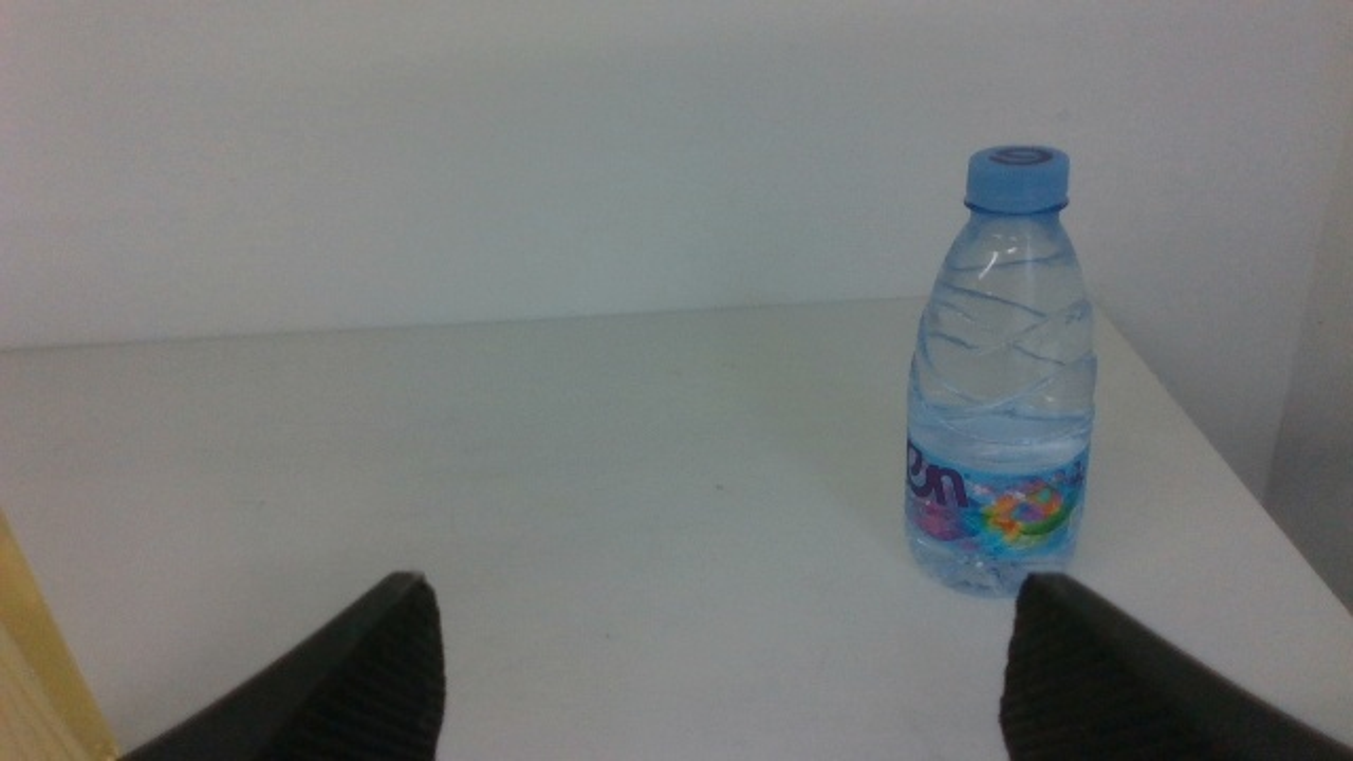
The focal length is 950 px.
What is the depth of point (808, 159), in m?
0.600
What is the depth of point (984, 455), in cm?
34.4
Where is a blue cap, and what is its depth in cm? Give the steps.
Location: (1017, 172)
Opposite edges: (969, 179), (1066, 179)
Apparent span = 1066 - 969 = 97 px
True span ≈ 3.1 cm
Depth = focal length · true span / apparent span = 950 · 3.1 / 97 = 30.4 cm
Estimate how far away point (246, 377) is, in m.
0.615
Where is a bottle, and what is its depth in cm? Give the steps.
Location: (1003, 360)
Opposite edges: (985, 594), (1021, 146)
Apparent span = √((1021 - 985)² + (594 - 146)²) = 449 px
True span ≈ 16.9 cm
Depth = focal length · true span / apparent span = 950 · 16.9 / 449 = 35.8 cm
